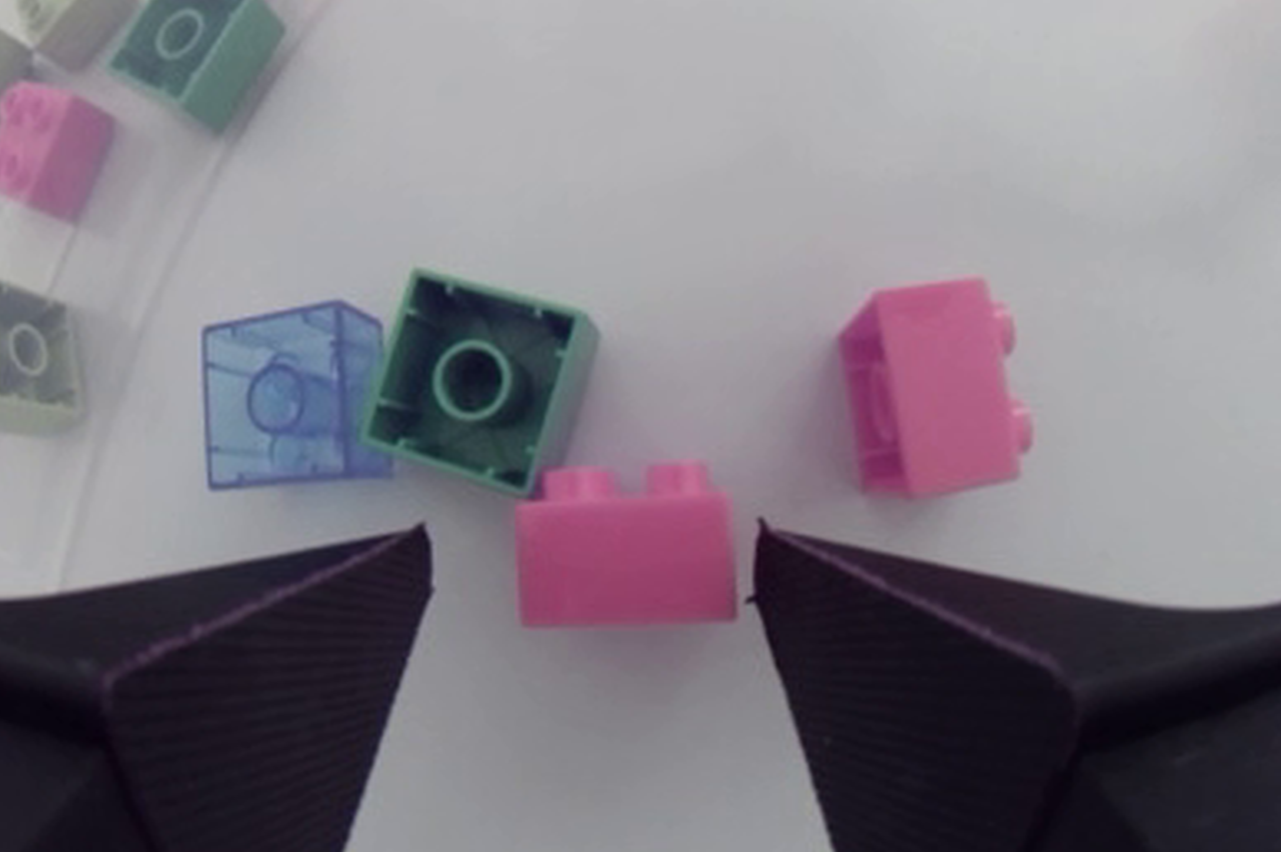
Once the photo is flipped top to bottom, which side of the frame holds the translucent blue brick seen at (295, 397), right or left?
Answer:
left
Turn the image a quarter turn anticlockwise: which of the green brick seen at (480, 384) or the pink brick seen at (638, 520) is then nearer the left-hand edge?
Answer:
the green brick
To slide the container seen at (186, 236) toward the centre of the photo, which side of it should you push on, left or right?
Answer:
left
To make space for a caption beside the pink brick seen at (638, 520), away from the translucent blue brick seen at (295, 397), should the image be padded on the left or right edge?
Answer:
right
